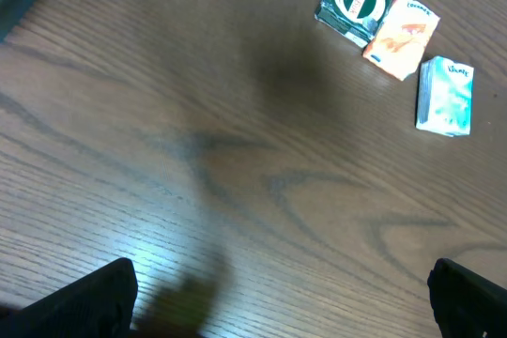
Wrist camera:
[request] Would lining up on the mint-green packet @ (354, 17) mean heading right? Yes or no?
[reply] yes
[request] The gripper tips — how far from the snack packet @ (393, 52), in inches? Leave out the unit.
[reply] 11.0
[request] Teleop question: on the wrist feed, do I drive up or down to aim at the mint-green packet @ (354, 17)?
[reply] up
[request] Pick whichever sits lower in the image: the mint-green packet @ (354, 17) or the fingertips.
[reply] the fingertips
